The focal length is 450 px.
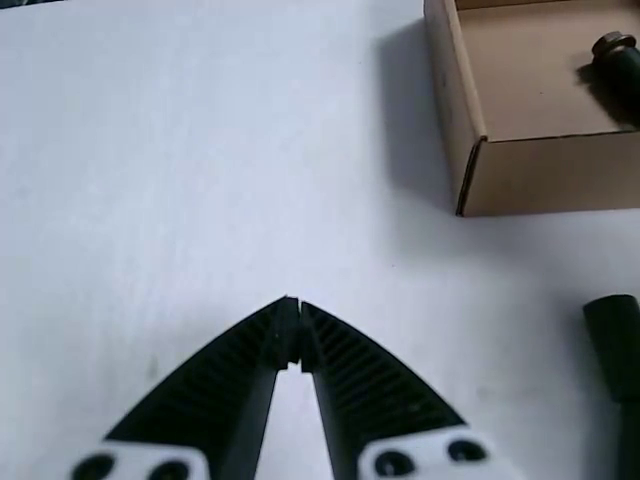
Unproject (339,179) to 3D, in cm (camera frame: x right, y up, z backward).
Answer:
(1.0, 3.0, -22.7)

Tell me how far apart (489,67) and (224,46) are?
0.165 meters

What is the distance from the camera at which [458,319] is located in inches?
7.18

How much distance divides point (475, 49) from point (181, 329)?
0.221 m

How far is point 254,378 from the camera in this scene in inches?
3.86

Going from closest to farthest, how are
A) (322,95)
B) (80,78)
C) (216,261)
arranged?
(216,261)
(322,95)
(80,78)

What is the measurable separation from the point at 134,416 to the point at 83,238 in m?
0.168

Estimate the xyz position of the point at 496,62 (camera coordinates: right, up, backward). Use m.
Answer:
(0.099, 0.100, -0.255)

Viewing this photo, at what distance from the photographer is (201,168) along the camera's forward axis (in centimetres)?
24.1

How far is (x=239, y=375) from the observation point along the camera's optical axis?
99 mm

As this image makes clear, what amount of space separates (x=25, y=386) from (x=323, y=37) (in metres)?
0.248

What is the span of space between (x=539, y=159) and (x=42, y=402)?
21.8 cm

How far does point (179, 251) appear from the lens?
0.215 m

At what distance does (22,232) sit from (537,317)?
9.70 inches

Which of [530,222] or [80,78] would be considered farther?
[80,78]

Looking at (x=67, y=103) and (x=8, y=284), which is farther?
(x=67, y=103)

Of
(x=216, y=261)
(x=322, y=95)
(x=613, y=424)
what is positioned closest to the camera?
(x=613, y=424)

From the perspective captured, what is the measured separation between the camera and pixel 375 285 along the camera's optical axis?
0.636ft

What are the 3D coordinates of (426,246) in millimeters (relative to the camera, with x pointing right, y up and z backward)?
(47, -3, -201)

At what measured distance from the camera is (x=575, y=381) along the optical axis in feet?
0.542

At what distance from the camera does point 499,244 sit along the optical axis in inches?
7.78

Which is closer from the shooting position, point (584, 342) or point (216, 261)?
point (584, 342)

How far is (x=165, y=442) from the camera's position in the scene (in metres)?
0.079
